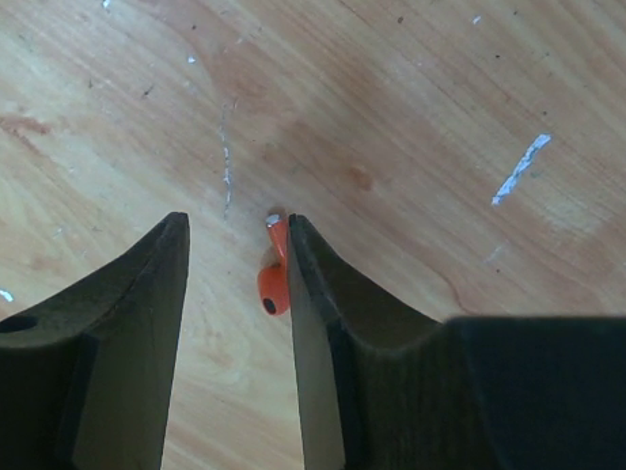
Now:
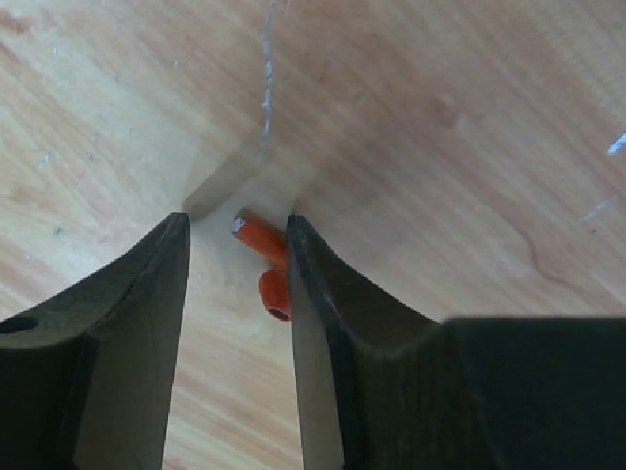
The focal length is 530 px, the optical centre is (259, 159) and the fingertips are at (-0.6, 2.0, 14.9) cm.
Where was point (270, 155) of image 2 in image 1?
[234, 220]
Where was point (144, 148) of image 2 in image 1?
[136, 219]
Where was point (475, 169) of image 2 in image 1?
[394, 223]
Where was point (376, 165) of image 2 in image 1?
[316, 223]
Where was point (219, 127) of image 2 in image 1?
[192, 199]
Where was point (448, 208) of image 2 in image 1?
[379, 257]
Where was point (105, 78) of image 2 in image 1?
[105, 165]
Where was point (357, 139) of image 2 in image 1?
[299, 203]
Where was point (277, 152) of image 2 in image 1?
[239, 217]
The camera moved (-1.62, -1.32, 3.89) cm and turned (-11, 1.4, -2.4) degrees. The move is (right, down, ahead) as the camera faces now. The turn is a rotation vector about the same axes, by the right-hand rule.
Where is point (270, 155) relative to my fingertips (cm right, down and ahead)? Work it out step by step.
In image 1: (234, 220)
Lens distortion: small
Corrected for the turn = (234, 220) rotated by (11, -1.4, 2.4) degrees = (221, 117)
Parallax in x = 221 - 270 = -49 px
Pixels from centre = 221 - 259 = -38 px
Depth = (focal length * move right - pixels from centre * move ahead) / parallax = (530 * (-1.62) - (-38) * 3.89) / (-49) = (-858.6 - (-147.82)) / (-49) = -710.78 / (-49) = 14.5 cm
Right of the camera = (x - centre x) * depth / focal length = (270 - 259) * 14.5 / 530 = 0.3 cm
Down from the camera = (y - centre y) * depth / focal length = (155 - 159) * 14.5 / 530 = -0.1 cm
From the fingertips = (right, down, depth) - fingertips = (0.3, -0.1, 14.5) - (-0.6, 2.0, 14.9) = (0.9, -2.1, -0.4) cm
Would closing now pinch that exact spot? maybe
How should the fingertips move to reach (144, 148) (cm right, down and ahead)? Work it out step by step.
In image 1: (136, 219)
Lens distortion: small
Corrected for the turn = (136, 219) rotated by (11, -1.4, 2.4) degrees = (122, 111)
Parallax in y = 111 - 148 = -37 px
Pixels from centre = 111 - 159 = -48 px
Depth = (focal length * move down - pixels from centre * move ahead) / parallax = (530 * (-1.32) - (-48) * 3.89) / (-37) = (-699.6 - (-186.72)) / (-37) = -512.88 / (-37) = 13.9 cm
Right of the camera = (x - centre x) * depth / focal length = (144 - 259) * 13.9 / 530 = -3.0 cm
Down from the camera = (y - centre y) * depth / focal length = (148 - 159) * 13.9 / 530 = -0.3 cm
From the fingertips = (right, down, depth) - fingertips = (-3.0, -0.3, 13.9) - (-0.6, 2.0, 14.9) = (-2.4, -2.3, -1.0) cm
Would closing now pinch that exact spot? no
